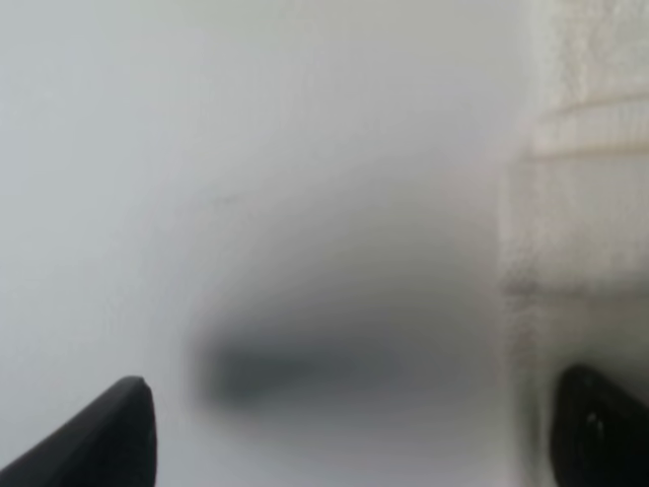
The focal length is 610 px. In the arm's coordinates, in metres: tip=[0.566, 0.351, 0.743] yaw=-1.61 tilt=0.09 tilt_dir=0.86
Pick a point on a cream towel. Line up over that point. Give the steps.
Cream towel: at (593, 152)
Spot straight below the gripper: (348, 375)
Offset right in the image ~ 0.042 m
Offset up in the image ~ 0.049 m
Image right, in the arm's axes = (cos(yaw), sin(yaw)) = (cos(-1.61), sin(-1.61)) = (-0.039, -0.999)
Image up, in the arm's axes = (-sin(yaw), cos(yaw)) = (0.999, -0.039)
Move = offset right * image right + offset up * image up = 0.042 * (-0.039, -0.999) + 0.049 * (0.999, -0.039) = (0.047, -0.044) m
Goal = tip + move = (0.566, 0.351) + (0.047, -0.044) = (0.613, 0.307) m
Distance to move = sqrt(0.047**2 + (-0.044)**2) = 0.064 m
Lined up to begin with (within 0.02 m)? 0.064 >= 0.02, so no
